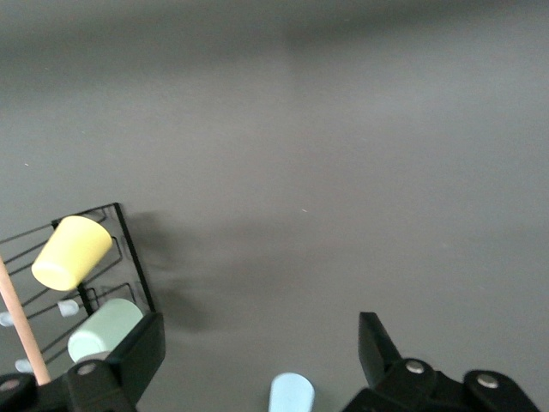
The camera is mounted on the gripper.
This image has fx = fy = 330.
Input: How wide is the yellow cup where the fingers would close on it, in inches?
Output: 2.7 in
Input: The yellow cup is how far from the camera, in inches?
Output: 17.6 in
